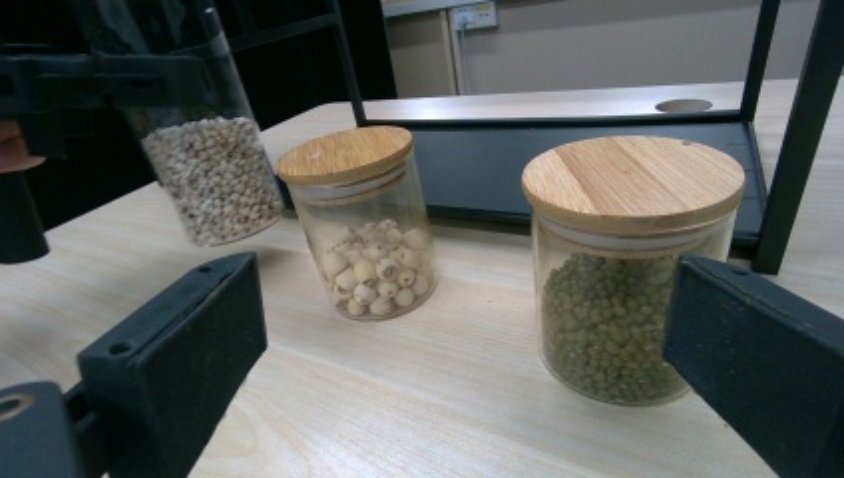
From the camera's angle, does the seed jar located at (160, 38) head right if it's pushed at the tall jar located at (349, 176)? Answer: yes
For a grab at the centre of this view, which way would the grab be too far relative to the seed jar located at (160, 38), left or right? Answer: right
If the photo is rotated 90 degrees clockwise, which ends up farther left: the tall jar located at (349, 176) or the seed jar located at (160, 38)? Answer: the tall jar
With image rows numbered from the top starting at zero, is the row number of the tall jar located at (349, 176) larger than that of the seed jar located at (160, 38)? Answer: yes
